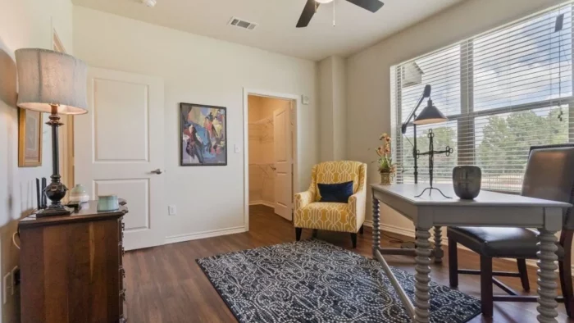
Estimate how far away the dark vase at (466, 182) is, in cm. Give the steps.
Endpoints: (466, 165), (466, 199)
Real size: about 18.5 cm
Size in the image = 199 - 165 = 34 px
Focal length: about 260 px
Distance = focal length * real size / size in the image = 260 * 18.5 / 34 = 141.5 cm
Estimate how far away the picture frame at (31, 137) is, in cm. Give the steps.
Endpoints: (29, 110), (29, 167)
Real size: about 33.4 cm
Size in the image = 167 - 110 = 57 px
Distance = focal length * real size / size in the image = 260 * 33.4 / 57 = 152.4 cm
